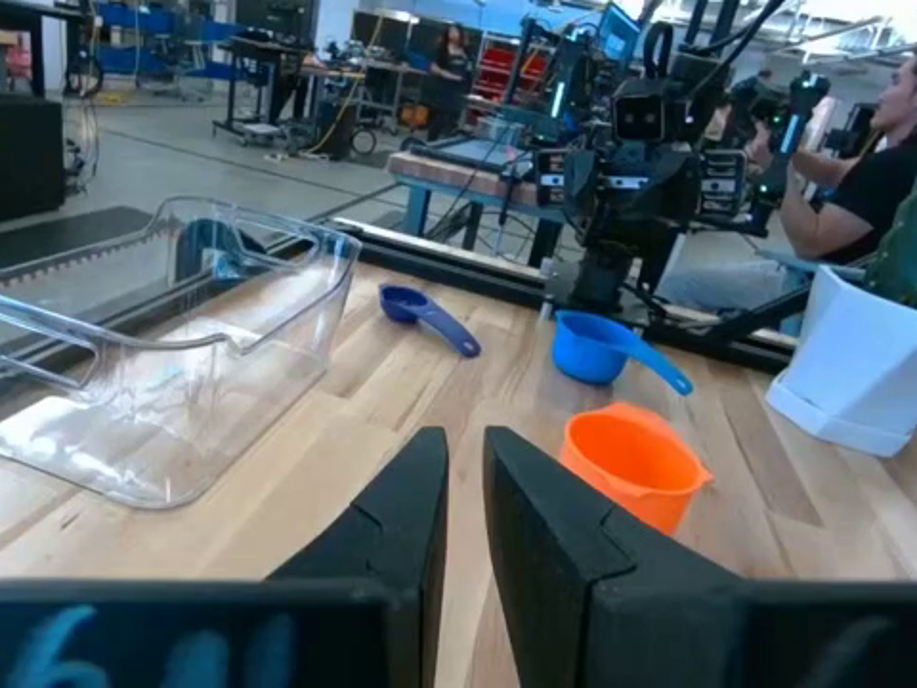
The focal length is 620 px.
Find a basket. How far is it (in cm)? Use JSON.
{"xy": [136, 346], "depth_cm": 28.2}
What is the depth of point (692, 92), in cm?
56.0
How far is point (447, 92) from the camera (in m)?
4.177
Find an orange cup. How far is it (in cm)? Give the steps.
Pixel: (625, 451)
Edge pixels: (576, 417), (691, 497)
Size in pixels = √((691 − 576)² + (497 − 417)²) = 140 px
Real size ≈ 8.5 cm
Distance from the camera = focal length × real size / size in pixels = 620 × 8.5 / 140 = 37.6 cm
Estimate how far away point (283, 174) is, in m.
4.348
